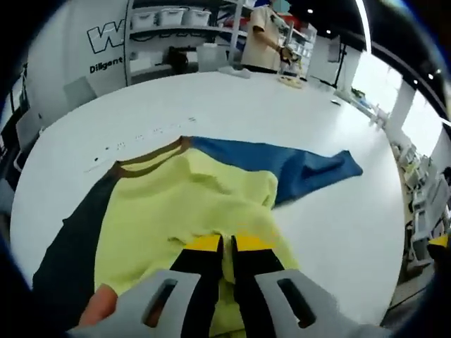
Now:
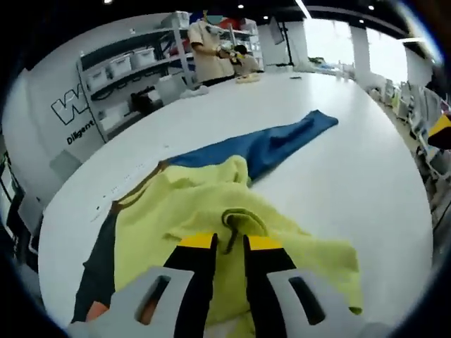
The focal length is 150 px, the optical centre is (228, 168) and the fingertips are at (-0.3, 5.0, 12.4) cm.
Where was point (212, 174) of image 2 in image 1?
[238, 179]
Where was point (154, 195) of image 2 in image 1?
[166, 177]
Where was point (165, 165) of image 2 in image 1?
[186, 144]
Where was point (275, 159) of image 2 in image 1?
[302, 191]
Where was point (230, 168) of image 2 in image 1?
[262, 187]
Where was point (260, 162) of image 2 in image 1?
[289, 189]
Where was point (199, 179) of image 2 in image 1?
[223, 181]
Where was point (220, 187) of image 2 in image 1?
[246, 204]
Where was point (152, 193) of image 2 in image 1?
[165, 174]
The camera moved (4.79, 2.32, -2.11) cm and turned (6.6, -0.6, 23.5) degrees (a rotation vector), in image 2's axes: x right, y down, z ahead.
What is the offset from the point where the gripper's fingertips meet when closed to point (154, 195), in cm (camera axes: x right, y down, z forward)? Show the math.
Match in image 1: (166, 177)
Lens distortion: too large to triangulate
Estimated depth ~ 20.1 cm
Right of the camera ~ -11.0 cm
Down from the camera ~ 3.9 cm
Offset = (right, down, depth) - fingertips = (-11.0, 3.9, 20.1) - (-0.3, 5.0, 12.4) = (-10.7, -1.1, 7.7) cm
Is that point where the fingertips would close? no
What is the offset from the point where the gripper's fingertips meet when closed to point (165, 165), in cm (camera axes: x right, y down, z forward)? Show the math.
Match in image 1: (186, 144)
Lens distortion: too large to triangulate
Estimated depth ~ 27.4 cm
Right of the camera ~ -12.4 cm
Down from the camera ~ -0.6 cm
Offset = (right, down, depth) - fingertips = (-12.4, -0.6, 27.4) - (-0.3, 5.0, 12.4) = (-12.1, -5.6, 15.0) cm
Is that point where the fingertips would close? no
